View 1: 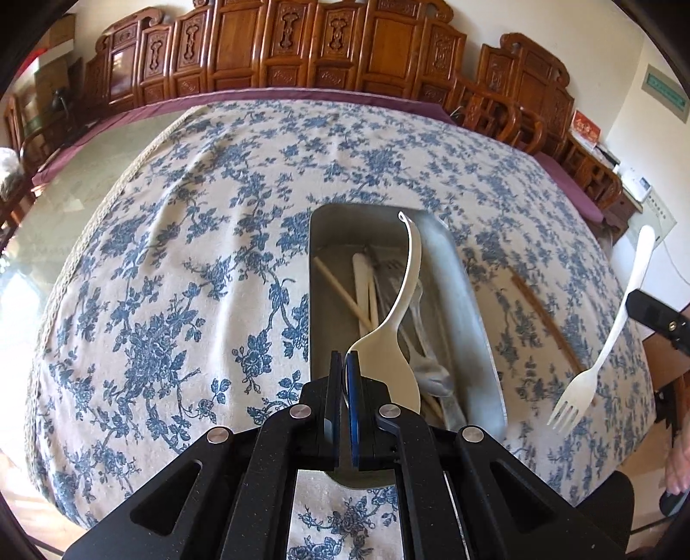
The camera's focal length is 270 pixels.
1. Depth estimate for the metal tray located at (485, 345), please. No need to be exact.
~16 cm.
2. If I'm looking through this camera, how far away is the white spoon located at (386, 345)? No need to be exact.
~15 cm.
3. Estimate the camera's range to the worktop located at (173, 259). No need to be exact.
~22 cm.
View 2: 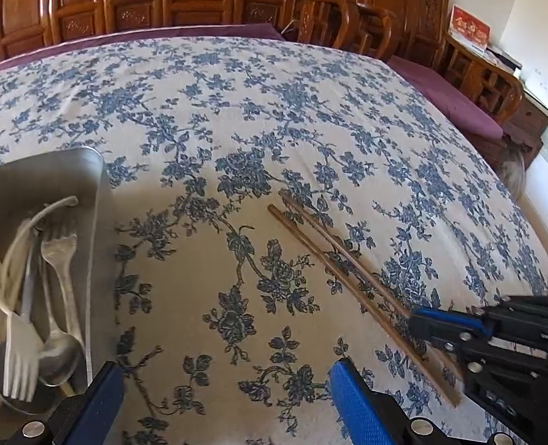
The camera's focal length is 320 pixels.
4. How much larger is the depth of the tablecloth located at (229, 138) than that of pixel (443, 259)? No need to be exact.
~5 cm.
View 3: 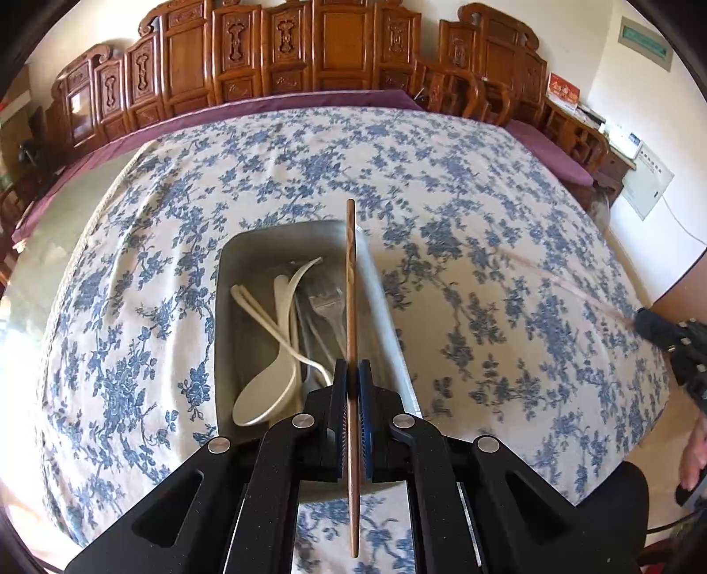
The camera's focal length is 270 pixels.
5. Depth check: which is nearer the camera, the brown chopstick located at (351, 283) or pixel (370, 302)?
The brown chopstick located at (351, 283).
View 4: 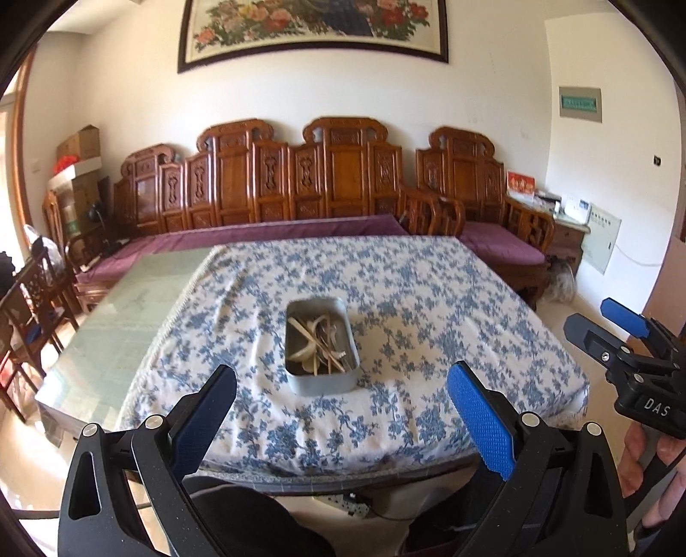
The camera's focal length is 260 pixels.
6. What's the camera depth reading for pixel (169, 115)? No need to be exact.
~120 cm.
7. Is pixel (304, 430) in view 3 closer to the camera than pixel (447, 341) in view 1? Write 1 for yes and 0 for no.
1
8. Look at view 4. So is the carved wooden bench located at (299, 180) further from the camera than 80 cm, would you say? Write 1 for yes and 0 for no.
1
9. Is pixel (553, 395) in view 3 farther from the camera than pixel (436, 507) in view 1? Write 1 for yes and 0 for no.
1
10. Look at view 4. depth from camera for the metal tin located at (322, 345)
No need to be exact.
~48 cm.
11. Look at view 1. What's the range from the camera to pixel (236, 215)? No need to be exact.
~26 cm.
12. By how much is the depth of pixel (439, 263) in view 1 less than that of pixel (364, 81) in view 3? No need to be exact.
69 cm.
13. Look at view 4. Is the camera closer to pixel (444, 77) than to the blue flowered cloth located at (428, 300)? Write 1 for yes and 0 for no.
0
